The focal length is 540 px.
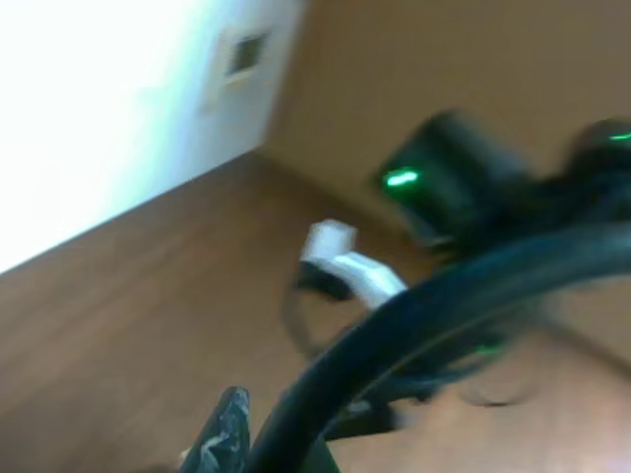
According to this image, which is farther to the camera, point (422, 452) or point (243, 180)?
point (243, 180)

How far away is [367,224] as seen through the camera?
926 mm

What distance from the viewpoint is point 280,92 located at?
3.192 ft

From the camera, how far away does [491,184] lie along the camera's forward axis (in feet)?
0.975

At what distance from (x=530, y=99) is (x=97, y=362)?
68.5cm

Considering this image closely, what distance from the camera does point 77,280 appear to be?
604mm

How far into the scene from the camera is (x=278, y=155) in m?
1.013

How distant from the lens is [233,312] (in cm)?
65.7

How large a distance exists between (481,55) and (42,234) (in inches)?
25.88

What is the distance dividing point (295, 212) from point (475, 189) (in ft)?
1.940

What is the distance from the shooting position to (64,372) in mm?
509

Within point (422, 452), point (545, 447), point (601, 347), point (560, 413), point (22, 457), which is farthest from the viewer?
point (601, 347)

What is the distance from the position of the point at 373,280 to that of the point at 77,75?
1.255ft

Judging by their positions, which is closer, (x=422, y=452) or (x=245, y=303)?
(x=422, y=452)

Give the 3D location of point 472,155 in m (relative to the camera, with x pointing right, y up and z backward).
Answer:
(0.085, 0.045, -0.304)

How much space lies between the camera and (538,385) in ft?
2.474

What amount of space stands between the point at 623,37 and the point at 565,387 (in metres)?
0.475

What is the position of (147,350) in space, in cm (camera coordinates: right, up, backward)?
(-18.0, -12.2, -56.6)

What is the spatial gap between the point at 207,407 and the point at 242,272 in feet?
0.713

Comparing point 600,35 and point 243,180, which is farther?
point 243,180

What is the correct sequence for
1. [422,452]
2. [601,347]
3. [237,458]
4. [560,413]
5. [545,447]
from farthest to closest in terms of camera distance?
[601,347], [560,413], [545,447], [422,452], [237,458]

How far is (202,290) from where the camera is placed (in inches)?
26.18

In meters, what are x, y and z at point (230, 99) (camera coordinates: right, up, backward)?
(-0.135, 0.217, -0.841)
